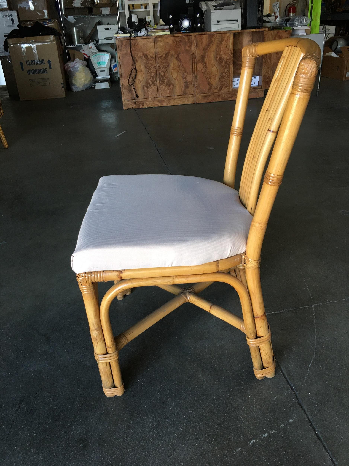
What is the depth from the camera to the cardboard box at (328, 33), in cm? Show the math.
Edge pixels: (319, 32), (335, 32)
Real span across the line of sight: about 25.1 cm
Span in the image = 335 - 319 = 16 px
Focal length: about 370 px
Distance = focal length * real span / span in the image = 370 * 25.1 / 16 = 580.4 cm
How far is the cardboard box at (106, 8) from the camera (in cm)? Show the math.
Edge pixels: (92, 9), (117, 8)
Real span across the line of sight: about 38.5 cm
Span in the image = sqrt((117 - 92)^2 + (9 - 8)^2) = 25 px
Distance = focal length * real span / span in the image = 370 * 38.5 / 25 = 569.8 cm
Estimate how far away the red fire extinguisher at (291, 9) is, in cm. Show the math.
Edge pixels: (291, 2), (291, 17)
Real span across the line of sight: about 21.4 cm
Span in the image = 17 - 2 = 15 px
Distance = focal length * real span / span in the image = 370 * 21.4 / 15 = 527.9 cm
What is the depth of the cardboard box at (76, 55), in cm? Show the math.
Edge pixels: (69, 55), (83, 55)
Real span across the line of sight: about 20.7 cm
Span in the image = 83 - 69 = 14 px
Distance = focal length * real span / span in the image = 370 * 20.7 / 14 = 547.1 cm
